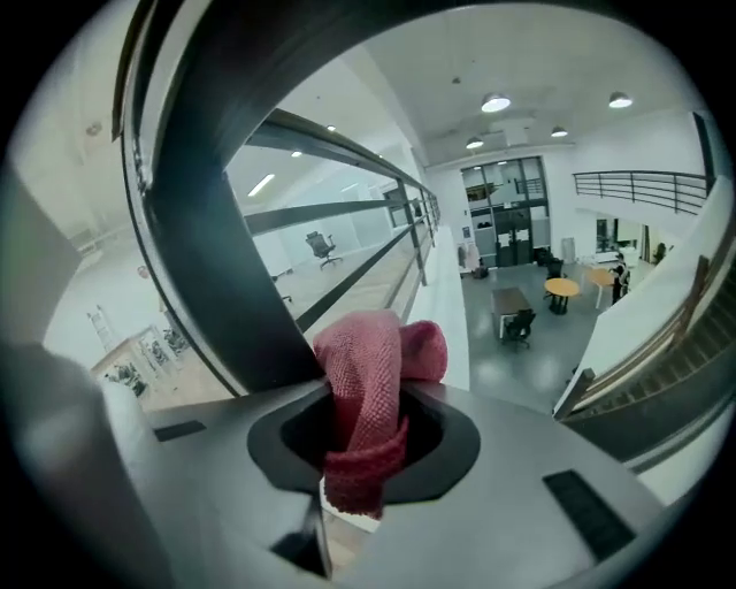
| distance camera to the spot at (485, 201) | 626 centimetres |
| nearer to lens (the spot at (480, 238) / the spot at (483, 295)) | The spot at (483, 295) |
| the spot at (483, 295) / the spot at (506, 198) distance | 446 centimetres |
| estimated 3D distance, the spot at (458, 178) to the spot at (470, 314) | 556 centimetres |
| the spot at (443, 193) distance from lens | 659 centimetres |
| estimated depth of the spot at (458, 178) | 605 centimetres |
